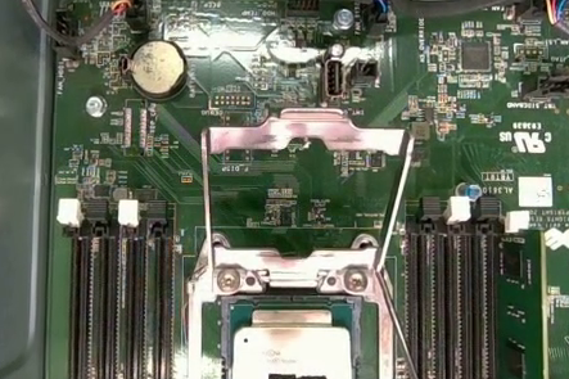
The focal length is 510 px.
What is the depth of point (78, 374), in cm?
18.5
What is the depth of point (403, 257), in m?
0.191
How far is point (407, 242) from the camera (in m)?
0.191
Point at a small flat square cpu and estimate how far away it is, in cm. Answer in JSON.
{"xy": [293, 348], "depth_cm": 18.1}
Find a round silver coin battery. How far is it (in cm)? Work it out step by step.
Location: (159, 67)
Opposite edges: (145, 41), (171, 98)
Size in the image = √((171 - 145)² + (98 - 41)²) = 63 px
Actual size ≈ 2.3 cm
Distance = focal length · actual size / size in the image = 510 · 2.3 / 63 = 18.6 cm
